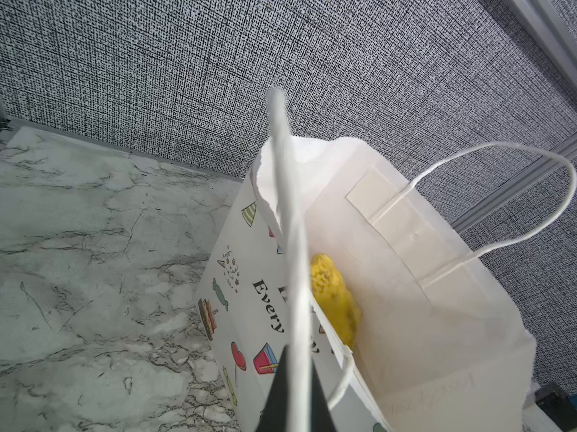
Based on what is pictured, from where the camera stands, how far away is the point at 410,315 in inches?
9.94

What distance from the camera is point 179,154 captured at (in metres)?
0.485

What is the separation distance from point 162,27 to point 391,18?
1.134 ft

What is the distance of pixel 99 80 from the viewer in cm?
37.8

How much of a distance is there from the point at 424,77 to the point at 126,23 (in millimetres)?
497

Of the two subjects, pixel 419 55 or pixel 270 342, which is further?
pixel 419 55

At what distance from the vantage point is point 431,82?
0.469 m

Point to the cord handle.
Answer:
(295, 262)

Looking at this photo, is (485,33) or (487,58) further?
(487,58)

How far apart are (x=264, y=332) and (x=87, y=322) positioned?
0.692 ft

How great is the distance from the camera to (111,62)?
36.7cm

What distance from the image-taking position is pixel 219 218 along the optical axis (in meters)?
0.431

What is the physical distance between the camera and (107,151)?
0.407m

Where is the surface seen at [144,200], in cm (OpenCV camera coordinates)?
(-22.7, -2.2, 38.3)

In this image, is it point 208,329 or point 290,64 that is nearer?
point 208,329

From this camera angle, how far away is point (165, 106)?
42.0 centimetres

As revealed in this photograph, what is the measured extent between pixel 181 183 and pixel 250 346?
31.7cm

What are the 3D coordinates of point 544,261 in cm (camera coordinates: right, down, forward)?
(69.7, 11.6, 64.0)
